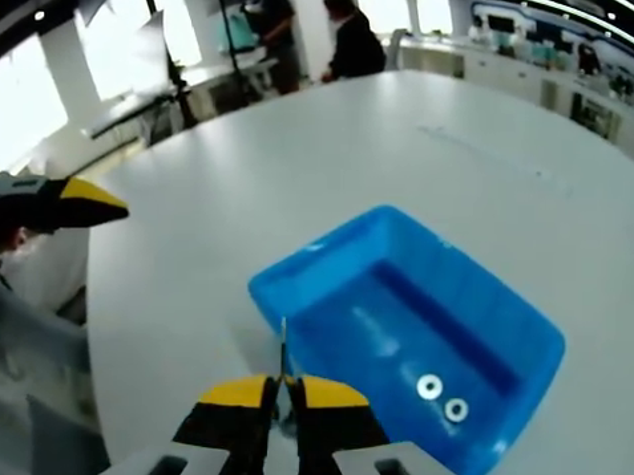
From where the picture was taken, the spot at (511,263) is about 0.220 metres away.
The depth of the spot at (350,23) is 1.255 metres.
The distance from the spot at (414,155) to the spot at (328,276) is 0.265 metres.
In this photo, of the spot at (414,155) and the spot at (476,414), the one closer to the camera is the spot at (476,414).
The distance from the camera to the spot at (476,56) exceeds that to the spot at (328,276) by 1.486 metres.
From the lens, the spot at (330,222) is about 0.289 metres away.
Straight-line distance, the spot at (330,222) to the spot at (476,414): 0.222 metres.
